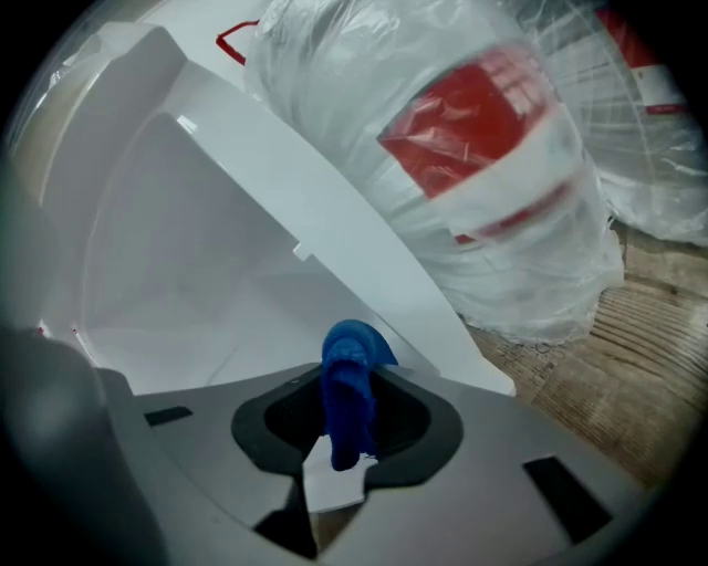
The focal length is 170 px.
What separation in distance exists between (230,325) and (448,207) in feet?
1.033

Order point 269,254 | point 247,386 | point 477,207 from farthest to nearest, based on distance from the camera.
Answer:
point 269,254, point 477,207, point 247,386

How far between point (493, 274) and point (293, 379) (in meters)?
0.163

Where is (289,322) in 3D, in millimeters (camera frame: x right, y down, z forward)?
(-99, 64, 239)

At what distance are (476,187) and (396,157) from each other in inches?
2.13

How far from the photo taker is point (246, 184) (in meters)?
0.063

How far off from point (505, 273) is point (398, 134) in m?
0.131

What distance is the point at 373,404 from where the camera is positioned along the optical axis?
0.273 ft

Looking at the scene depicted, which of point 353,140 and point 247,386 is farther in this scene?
point 353,140

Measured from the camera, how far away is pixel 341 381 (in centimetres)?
8.4

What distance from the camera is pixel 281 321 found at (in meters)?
0.238

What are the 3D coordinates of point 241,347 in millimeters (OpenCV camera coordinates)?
(-184, 110, 230)

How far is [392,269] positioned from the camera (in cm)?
8.4

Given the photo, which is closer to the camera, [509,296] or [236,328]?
[509,296]

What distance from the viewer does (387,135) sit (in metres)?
0.085

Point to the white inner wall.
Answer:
(166, 255)

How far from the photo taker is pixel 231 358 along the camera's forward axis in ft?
0.754

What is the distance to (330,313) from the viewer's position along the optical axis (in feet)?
0.808

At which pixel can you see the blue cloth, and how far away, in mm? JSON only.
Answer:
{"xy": [347, 397], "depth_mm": 84}
